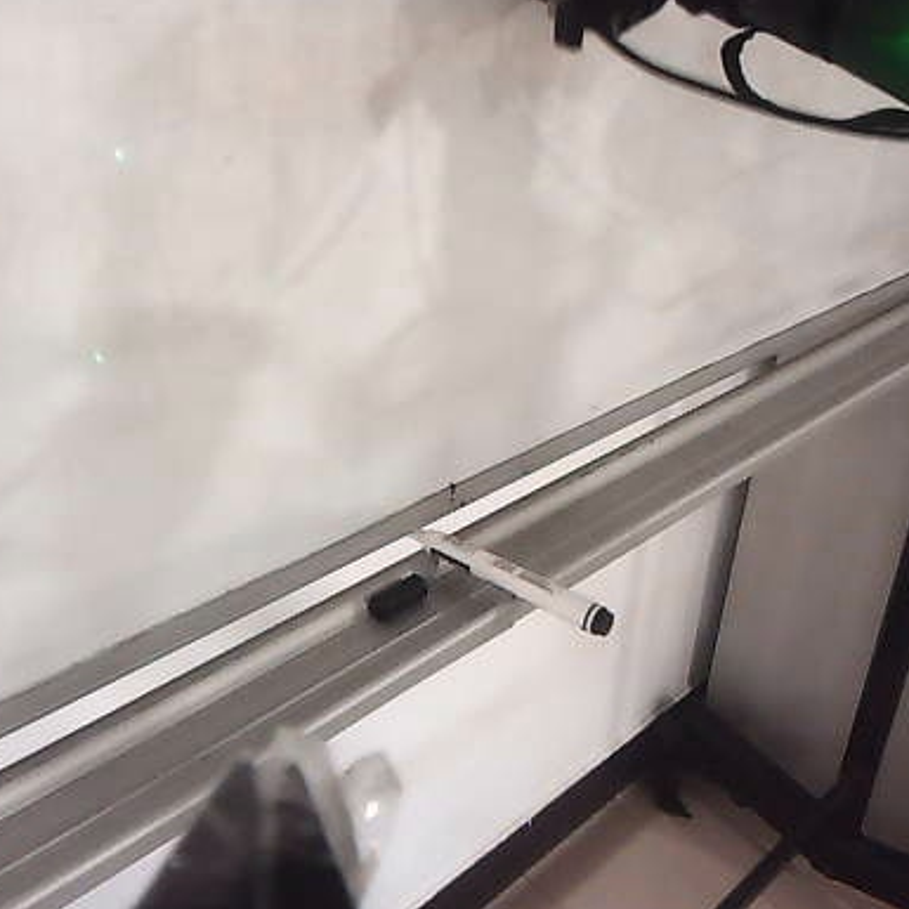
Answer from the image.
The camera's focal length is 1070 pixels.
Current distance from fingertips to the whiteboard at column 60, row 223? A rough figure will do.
~321 millimeters.
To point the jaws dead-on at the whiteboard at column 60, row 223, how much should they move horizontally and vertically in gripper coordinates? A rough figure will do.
103 millimeters to the left; 63 millimeters down.
